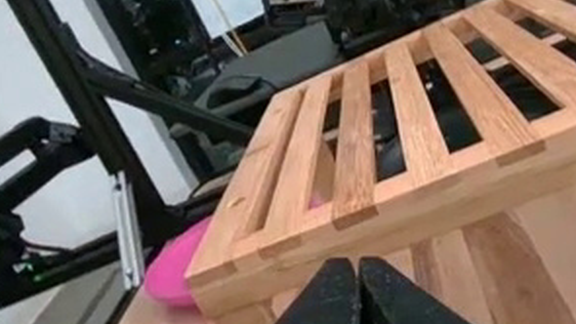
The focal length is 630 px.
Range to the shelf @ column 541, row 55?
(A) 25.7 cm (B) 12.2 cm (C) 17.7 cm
A
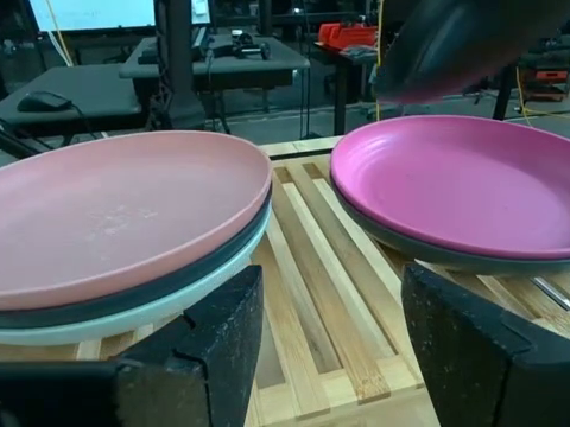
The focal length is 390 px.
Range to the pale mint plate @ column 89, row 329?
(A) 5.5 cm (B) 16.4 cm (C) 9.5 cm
B
